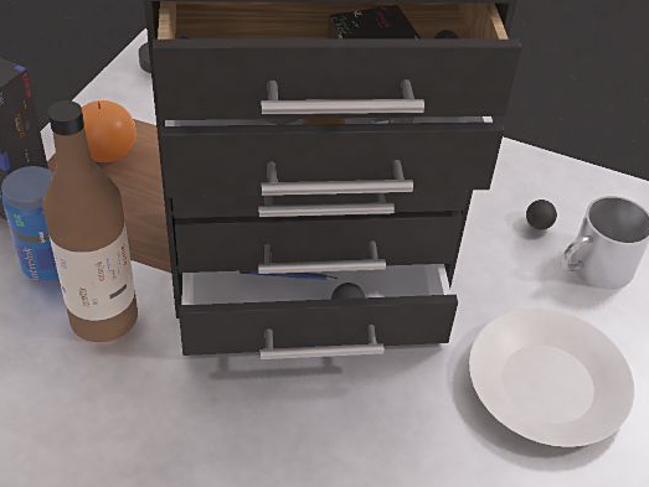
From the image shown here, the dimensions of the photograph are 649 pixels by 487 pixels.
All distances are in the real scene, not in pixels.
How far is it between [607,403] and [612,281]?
7.03 inches

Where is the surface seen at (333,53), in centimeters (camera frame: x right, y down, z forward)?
(0.7, -15.4, 74.3)

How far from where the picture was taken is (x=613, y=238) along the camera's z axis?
3.864ft

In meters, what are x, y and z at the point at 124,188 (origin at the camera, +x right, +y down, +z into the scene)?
(-0.259, -0.071, 1.212)

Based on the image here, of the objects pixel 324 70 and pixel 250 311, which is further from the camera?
pixel 250 311

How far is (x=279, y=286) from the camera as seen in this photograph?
1101 mm

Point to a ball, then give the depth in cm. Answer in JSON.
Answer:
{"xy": [541, 214], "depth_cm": 117.2}

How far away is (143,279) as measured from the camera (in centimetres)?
111.1

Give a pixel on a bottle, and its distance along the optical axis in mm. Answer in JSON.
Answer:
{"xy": [87, 234], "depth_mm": 919}

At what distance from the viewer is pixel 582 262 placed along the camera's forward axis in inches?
44.51

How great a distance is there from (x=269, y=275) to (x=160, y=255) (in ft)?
0.456

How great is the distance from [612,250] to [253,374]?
0.446 m

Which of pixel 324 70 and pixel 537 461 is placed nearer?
pixel 324 70

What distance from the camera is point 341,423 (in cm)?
99.0

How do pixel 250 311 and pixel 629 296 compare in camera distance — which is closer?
pixel 250 311

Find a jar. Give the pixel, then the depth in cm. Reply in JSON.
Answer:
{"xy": [30, 221], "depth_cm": 102.0}

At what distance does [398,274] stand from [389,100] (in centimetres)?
41.0

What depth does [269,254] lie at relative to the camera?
0.969 metres

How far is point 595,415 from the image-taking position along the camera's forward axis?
3.283ft

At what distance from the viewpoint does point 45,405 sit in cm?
98.8
